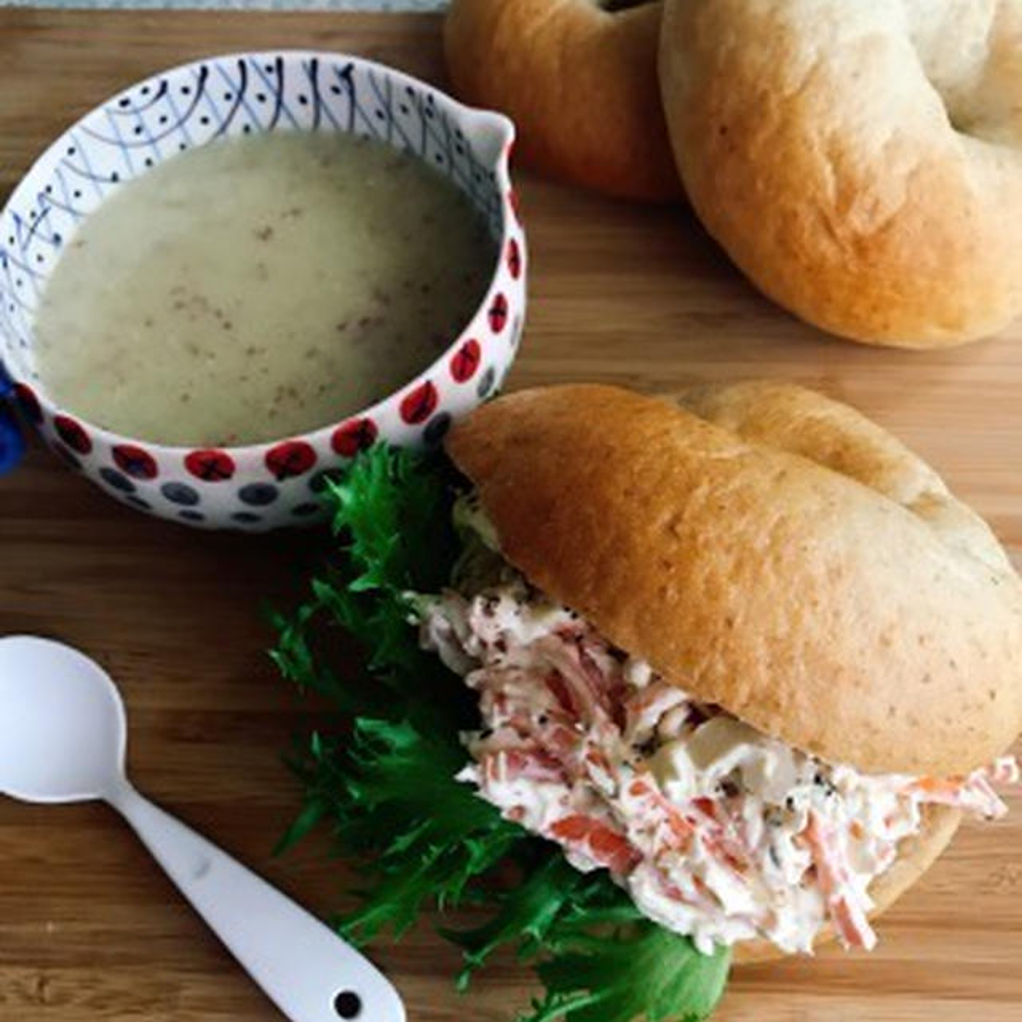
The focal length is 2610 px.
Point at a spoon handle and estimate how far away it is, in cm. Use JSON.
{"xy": [264, 925], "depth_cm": 50.9}
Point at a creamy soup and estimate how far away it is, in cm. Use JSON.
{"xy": [259, 289], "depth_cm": 54.8}
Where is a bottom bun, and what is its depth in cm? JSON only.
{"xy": [885, 883], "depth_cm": 49.7}
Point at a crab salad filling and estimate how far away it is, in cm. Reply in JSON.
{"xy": [666, 773], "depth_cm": 48.0}
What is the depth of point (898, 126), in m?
0.542
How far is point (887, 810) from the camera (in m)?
0.491
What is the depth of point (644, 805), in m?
0.484
